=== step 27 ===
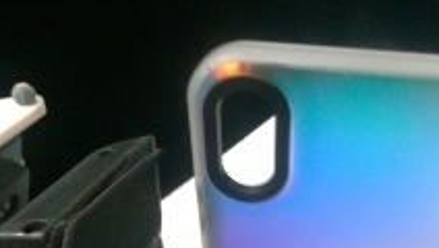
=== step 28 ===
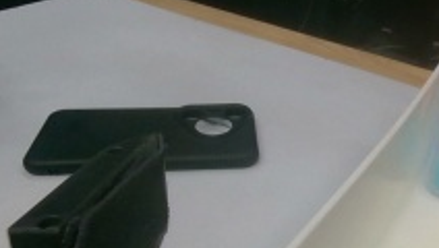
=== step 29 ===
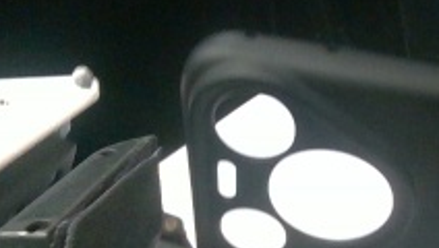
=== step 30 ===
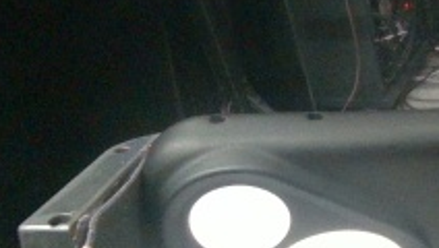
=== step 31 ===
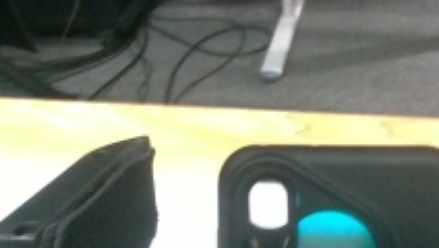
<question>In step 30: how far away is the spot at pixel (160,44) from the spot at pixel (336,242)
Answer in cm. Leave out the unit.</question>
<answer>152.0</answer>
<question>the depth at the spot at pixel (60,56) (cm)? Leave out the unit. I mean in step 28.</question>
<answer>51.3</answer>
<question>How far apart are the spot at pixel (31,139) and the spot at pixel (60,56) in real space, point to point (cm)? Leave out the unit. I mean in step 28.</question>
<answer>15.9</answer>
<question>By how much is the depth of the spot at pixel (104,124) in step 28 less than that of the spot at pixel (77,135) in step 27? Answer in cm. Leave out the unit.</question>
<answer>74.5</answer>
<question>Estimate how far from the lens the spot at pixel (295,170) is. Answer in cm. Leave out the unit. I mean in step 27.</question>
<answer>10.0</answer>
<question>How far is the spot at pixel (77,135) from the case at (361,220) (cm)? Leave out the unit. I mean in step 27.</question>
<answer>107.9</answer>
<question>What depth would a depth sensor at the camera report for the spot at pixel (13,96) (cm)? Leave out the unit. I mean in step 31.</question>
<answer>155.1</answer>
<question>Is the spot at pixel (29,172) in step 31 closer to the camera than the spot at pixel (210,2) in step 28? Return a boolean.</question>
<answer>True</answer>
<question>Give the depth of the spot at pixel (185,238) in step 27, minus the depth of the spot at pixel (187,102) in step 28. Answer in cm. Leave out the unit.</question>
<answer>7.4</answer>
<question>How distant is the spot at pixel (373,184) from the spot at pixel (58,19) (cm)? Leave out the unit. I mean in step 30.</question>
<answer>131.0</answer>
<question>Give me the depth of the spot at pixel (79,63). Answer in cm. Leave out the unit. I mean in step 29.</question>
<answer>117.2</answer>
